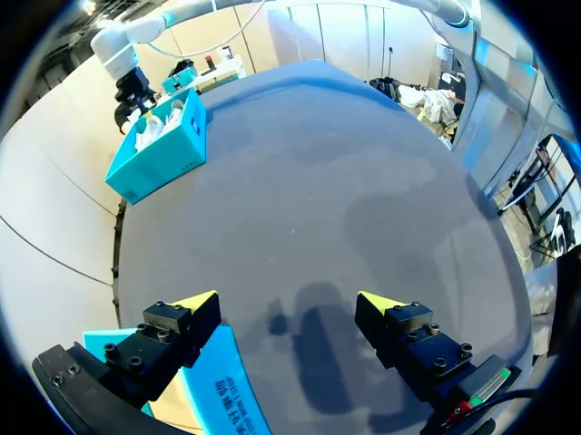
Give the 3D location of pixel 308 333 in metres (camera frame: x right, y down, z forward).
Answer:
(0.029, 0.166, 0.253)

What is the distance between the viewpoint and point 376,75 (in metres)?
1.720

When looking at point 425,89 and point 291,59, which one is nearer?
point 291,59

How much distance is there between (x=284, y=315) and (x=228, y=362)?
11.4cm

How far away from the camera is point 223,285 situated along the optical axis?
1.014 ft

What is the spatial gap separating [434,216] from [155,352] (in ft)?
1.382

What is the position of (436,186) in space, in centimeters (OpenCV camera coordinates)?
(32.2, -7.9, 32.4)

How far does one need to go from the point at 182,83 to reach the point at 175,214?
163.7 centimetres

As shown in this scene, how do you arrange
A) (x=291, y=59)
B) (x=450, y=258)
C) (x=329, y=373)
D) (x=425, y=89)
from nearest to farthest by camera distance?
(x=329, y=373) < (x=450, y=258) < (x=291, y=59) < (x=425, y=89)

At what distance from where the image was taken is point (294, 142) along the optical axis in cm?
44.4

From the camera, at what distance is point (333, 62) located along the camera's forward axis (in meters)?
1.604

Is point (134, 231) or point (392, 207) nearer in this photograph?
point (392, 207)

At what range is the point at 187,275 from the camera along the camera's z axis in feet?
1.077

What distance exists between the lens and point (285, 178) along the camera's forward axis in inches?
15.47

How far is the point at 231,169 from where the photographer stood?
1.433ft

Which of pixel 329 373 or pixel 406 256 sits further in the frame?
pixel 406 256

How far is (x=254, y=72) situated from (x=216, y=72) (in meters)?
0.682

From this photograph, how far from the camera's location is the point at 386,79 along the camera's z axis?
1.667m

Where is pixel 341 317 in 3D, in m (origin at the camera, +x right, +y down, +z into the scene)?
(0.080, 0.143, 0.255)

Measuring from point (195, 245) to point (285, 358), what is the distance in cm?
27.1

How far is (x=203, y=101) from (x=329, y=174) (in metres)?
0.775

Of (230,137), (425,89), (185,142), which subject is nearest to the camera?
(185,142)

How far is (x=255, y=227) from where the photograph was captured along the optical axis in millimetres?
352
